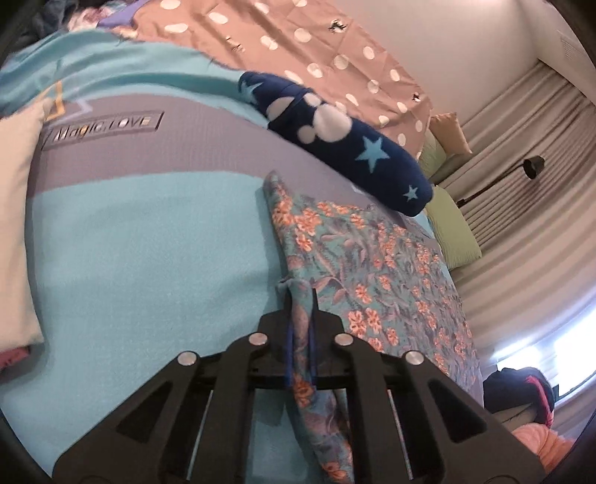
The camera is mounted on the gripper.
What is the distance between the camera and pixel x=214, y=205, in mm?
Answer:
The camera is 154mm from pixel x=214, y=205.
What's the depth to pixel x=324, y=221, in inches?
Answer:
Approximately 7.7in.
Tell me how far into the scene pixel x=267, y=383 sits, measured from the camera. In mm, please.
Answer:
64mm from the camera.
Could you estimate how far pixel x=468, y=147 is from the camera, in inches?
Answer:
Its depth is about 46.1in.
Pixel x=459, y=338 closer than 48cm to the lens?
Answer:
yes
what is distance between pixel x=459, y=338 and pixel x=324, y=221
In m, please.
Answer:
Roughly 0.310m in a straight line.
